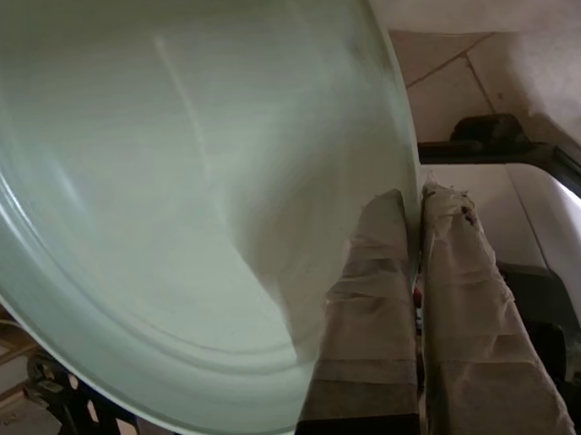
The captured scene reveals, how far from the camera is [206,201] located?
21.0 cm

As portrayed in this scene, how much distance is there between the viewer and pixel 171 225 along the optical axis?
21.8 cm

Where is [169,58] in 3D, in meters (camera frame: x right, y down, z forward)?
(-0.040, -0.053, 0.191)

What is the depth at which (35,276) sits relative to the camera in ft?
0.72

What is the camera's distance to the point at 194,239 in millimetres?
216

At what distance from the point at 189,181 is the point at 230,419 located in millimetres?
89

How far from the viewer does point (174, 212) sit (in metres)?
0.22

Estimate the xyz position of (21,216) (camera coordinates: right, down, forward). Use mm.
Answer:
(-100, 0, 221)

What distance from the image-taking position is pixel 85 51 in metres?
0.20

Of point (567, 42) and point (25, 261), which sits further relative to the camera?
point (567, 42)

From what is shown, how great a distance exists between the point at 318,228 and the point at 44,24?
0.381 feet

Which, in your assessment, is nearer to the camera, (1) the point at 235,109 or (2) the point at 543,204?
(1) the point at 235,109

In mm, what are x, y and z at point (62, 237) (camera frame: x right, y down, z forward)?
(-87, 8, 224)

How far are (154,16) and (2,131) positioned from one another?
7.6 cm

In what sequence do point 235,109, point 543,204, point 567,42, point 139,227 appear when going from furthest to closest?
point 567,42 > point 543,204 > point 139,227 > point 235,109

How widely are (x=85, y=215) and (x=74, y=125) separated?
0.04 metres

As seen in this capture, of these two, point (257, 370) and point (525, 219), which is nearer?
point (257, 370)

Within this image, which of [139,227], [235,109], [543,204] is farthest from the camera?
[543,204]

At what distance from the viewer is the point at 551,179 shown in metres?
0.39

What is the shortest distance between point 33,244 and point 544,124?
0.56 metres

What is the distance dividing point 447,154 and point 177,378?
32.6 cm

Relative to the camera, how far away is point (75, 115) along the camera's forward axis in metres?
0.21

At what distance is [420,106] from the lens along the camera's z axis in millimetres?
702
